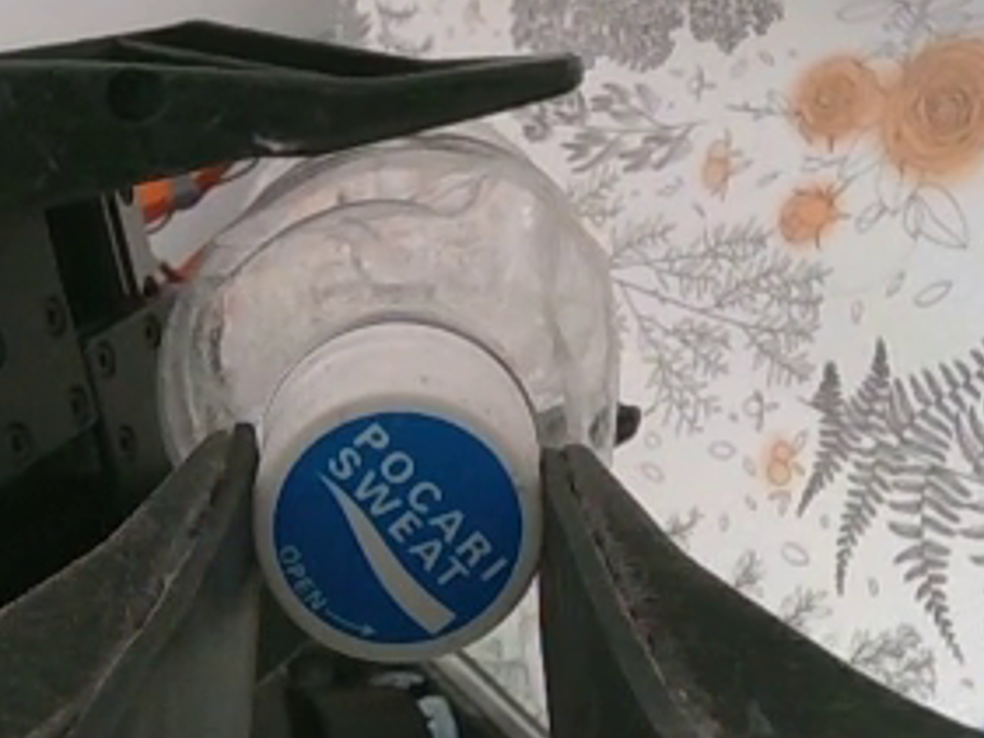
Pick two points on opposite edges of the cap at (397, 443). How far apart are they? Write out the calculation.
Physical span ≈ 3.4 cm
Edge pixels: (397, 323), (397, 659)
Apparent span = 659 - 323 = 336 px
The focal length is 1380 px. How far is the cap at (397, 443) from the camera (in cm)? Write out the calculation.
Distance from the camera = focal length × physical span / apparent span = 1380 × 3.4 / 336 = 14.0 cm
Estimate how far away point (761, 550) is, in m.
0.444
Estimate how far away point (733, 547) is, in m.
0.454
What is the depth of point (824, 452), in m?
0.432
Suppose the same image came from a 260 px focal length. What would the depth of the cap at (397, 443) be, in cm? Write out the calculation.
Distance from the camera = focal length × physical span / apparent span = 260 × 3.4 / 336 = 2.6 cm
